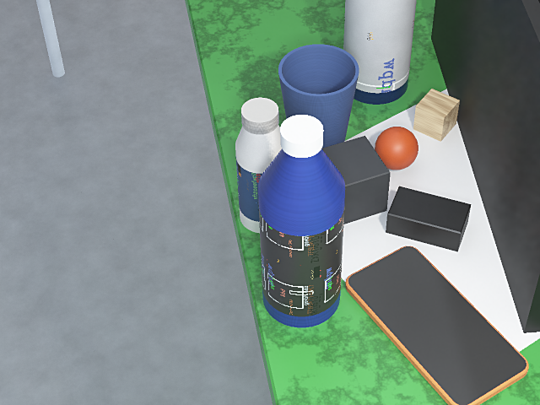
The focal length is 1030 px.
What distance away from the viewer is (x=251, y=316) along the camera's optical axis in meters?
1.941

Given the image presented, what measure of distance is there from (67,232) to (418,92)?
122.0cm

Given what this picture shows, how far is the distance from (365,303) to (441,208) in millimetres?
113

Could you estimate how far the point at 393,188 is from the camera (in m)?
0.934

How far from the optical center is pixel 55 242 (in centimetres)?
207.7

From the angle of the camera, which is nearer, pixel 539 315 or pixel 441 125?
pixel 539 315

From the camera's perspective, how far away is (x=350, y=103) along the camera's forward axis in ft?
3.003

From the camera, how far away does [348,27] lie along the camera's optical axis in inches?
38.10

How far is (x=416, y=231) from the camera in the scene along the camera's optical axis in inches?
34.71

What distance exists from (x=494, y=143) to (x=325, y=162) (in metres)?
0.202

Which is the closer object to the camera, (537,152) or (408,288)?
(537,152)

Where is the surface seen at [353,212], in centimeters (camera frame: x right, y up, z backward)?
(7.3, -0.8, -89.8)

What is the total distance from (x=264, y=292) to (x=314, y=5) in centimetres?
41.5

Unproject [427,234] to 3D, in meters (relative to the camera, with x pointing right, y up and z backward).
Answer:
(0.134, -0.028, -0.880)

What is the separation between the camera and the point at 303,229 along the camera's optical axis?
2.442ft

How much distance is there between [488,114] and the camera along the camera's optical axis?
87.5 cm

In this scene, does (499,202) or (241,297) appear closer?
(499,202)
